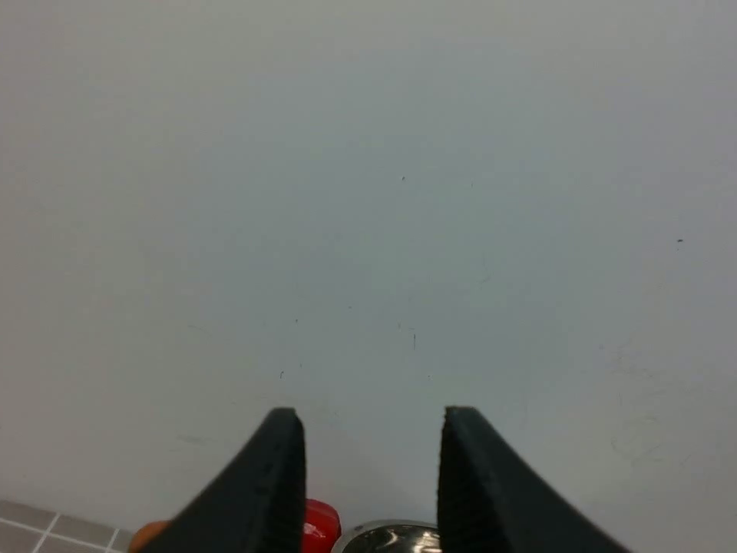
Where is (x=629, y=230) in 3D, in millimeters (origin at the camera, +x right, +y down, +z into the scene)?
(214, -38, 572)

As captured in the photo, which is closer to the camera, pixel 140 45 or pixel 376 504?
pixel 140 45

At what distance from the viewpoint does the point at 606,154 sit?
0.551 m

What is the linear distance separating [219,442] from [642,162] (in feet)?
1.360

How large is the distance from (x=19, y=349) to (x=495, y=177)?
400mm

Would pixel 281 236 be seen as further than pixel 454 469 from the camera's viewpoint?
Yes

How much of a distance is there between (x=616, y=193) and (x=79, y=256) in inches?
16.84

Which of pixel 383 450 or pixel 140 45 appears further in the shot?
pixel 383 450

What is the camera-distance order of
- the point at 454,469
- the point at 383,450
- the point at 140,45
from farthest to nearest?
the point at 383,450 > the point at 140,45 > the point at 454,469

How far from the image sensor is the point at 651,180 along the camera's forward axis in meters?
0.559

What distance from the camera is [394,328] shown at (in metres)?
0.584

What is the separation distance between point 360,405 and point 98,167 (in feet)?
0.938

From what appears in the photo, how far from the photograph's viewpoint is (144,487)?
0.580 meters

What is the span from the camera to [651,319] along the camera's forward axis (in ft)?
1.976

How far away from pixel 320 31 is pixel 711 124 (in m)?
0.311

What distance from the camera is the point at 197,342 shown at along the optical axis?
0.568 metres

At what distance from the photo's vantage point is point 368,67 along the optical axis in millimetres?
519

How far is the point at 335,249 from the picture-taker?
559 millimetres

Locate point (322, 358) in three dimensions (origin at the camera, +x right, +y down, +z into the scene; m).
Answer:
(-0.039, 0.069, 0.584)

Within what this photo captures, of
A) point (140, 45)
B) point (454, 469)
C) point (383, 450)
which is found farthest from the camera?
point (383, 450)

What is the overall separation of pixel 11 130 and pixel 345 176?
248 millimetres

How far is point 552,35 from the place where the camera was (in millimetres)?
519

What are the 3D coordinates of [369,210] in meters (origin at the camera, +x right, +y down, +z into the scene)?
(0.001, -0.053, 0.552)
